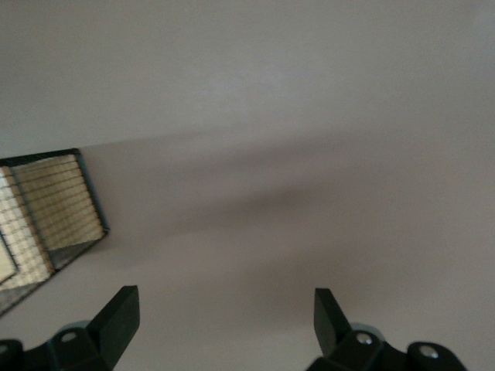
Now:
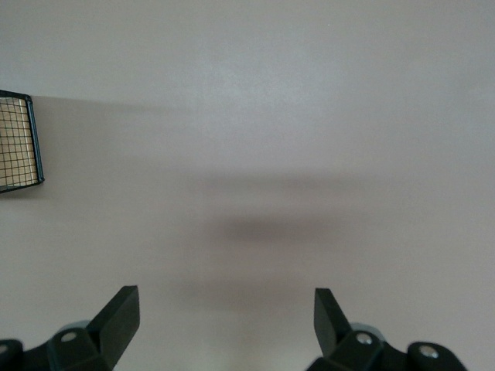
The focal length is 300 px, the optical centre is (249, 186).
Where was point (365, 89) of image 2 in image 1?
[425, 59]
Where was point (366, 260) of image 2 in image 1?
[456, 236]
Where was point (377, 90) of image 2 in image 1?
[439, 56]
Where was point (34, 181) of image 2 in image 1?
[102, 234]
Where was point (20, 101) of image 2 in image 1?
[70, 157]
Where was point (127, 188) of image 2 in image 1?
[195, 219]
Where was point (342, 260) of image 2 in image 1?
[431, 242]
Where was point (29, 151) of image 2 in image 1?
[89, 205]
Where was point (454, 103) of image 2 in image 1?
out of view
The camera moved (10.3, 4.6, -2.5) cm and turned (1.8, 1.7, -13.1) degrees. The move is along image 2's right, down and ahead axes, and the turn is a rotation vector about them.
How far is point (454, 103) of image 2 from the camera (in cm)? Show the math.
Same point in image 1: out of view, so can't triangulate
Depth ~ 49.8 cm
